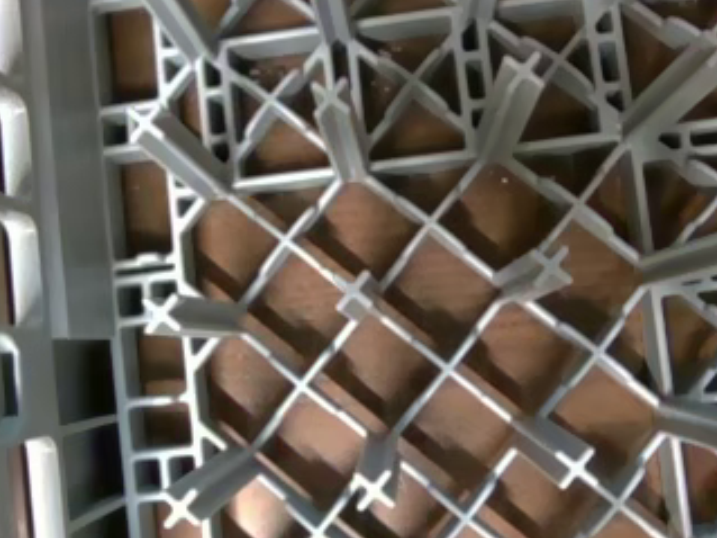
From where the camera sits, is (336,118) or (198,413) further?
(198,413)

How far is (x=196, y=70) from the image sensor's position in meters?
0.286

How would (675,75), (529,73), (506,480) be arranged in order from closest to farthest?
(529,73) → (675,75) → (506,480)

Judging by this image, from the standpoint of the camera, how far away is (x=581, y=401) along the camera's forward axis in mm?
275

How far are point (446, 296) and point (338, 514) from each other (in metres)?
0.094

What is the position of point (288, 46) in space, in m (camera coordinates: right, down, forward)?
(-0.027, -0.086, 0.288)

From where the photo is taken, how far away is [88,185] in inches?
10.72

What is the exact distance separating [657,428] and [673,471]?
0.058 ft

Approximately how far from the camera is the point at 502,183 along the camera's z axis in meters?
0.284

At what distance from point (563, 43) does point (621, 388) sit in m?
0.133

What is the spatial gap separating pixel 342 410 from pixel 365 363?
0.020 metres

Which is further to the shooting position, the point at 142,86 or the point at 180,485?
the point at 142,86

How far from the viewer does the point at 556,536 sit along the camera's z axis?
27.2cm

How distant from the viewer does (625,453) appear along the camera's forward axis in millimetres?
273

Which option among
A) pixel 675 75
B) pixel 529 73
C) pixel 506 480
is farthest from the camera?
pixel 506 480

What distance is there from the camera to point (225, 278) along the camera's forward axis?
0.950 ft

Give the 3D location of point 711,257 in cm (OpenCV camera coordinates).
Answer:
(10.3, -0.3, 21.4)

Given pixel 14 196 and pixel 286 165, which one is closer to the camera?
pixel 14 196

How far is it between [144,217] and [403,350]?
116mm

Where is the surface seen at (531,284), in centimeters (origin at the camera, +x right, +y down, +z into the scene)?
(4.8, 0.4, 20.3)

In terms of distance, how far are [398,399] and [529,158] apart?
0.105 meters

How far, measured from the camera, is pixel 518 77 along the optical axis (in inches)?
7.81

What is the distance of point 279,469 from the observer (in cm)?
28.2
